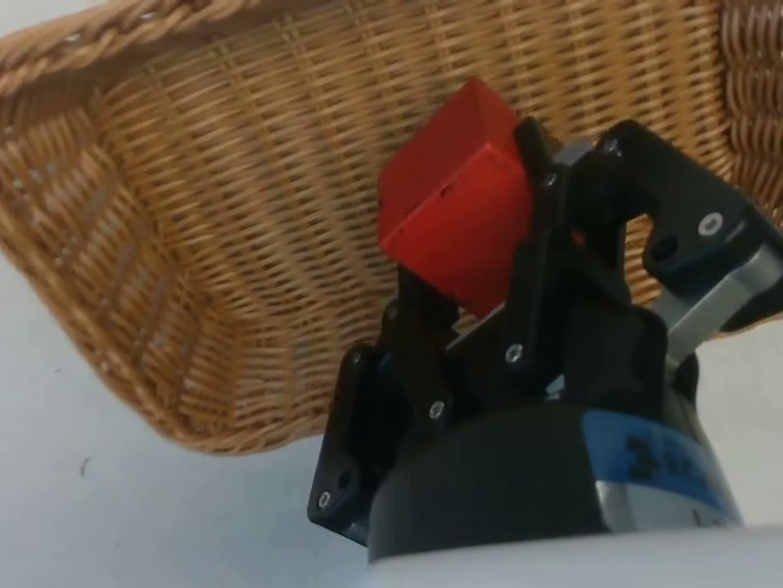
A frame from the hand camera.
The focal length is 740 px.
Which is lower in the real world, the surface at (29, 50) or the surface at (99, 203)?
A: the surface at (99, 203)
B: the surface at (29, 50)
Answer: A: the surface at (99, 203)
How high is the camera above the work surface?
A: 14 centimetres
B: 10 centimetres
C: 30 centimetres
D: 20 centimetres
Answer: C: 30 centimetres
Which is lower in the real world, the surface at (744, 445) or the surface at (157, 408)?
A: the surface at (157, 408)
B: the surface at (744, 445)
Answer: B: the surface at (744, 445)
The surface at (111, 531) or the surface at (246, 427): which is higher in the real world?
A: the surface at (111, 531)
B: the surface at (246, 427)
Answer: B: the surface at (246, 427)
